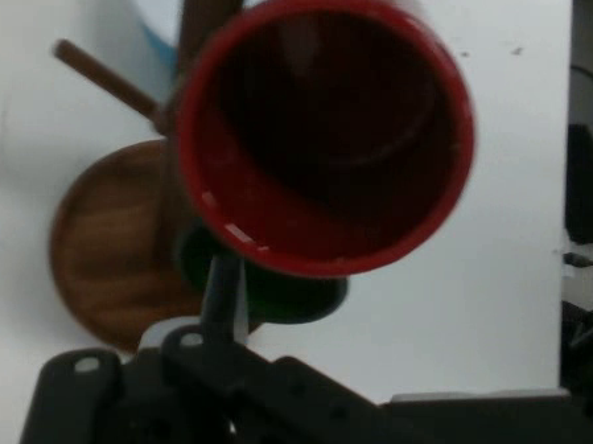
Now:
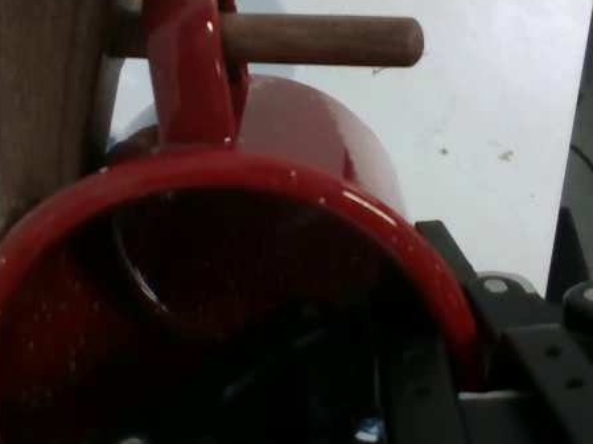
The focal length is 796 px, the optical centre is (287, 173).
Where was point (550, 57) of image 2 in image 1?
out of view
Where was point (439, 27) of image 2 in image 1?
out of view
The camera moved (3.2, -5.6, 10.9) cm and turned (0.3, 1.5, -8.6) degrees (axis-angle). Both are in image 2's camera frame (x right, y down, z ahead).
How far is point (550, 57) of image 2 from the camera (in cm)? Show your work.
In image 1: out of view, so can't triangulate
Depth by eye ≈ 60.4 cm
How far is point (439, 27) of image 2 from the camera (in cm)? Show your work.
In image 1: out of view, so can't triangulate
Depth by eye ≈ 58.2 cm
